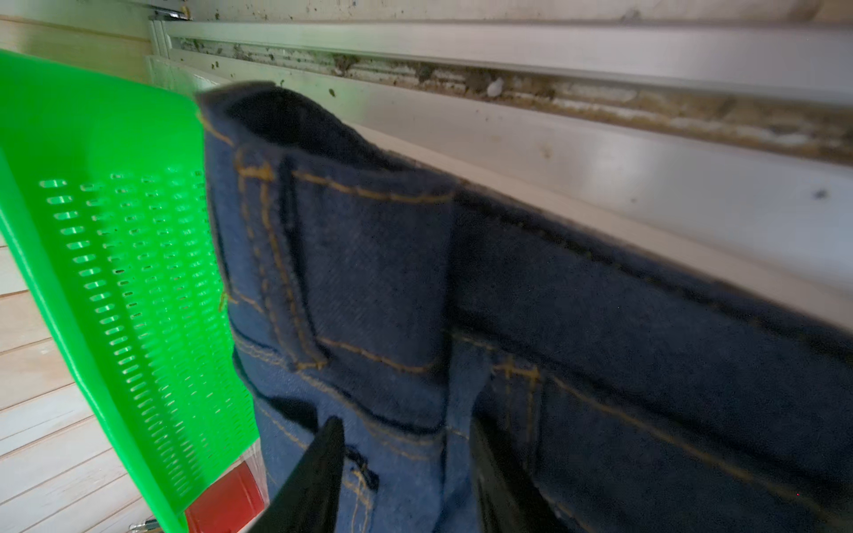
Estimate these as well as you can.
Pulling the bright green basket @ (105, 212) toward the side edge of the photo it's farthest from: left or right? right
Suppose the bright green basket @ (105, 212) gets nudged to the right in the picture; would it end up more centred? yes
